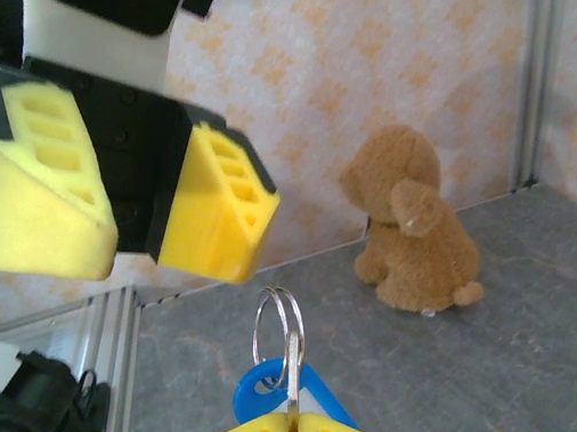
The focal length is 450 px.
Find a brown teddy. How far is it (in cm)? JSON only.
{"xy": [421, 260], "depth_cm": 53.9}
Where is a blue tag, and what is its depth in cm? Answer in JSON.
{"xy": [251, 404], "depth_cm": 10.8}
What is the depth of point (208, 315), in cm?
67.2
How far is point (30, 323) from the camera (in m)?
0.747
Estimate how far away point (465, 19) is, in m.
0.636
